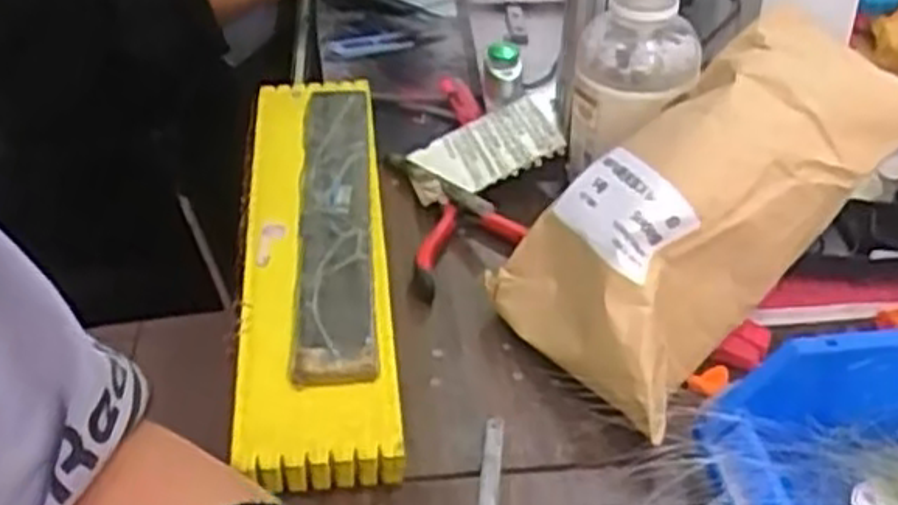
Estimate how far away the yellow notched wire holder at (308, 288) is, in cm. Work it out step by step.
Opposite edges: (297, 84), (321, 489)
True size ≈ 24.9 cm
Size in pixels = √((321 − 297)² + (489 − 84)²) = 406 px
Focal length ≈ 1000 px
Depth = focal length × true size ÷ size in pixels = 1000 × 24.9 ÷ 406 = 61.3 cm
